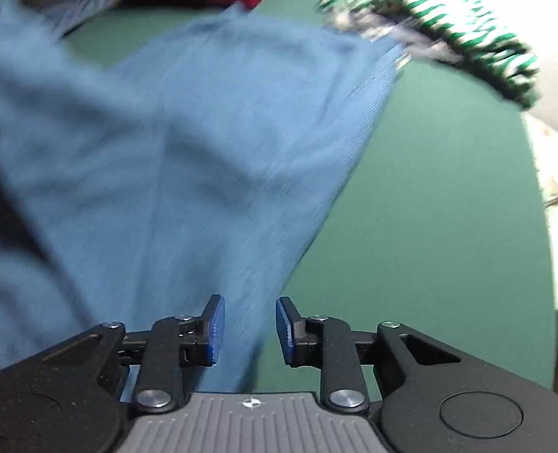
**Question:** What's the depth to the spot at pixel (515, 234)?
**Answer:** 249 mm

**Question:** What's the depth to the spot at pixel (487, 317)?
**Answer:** 207 mm

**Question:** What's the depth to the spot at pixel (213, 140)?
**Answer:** 274 mm

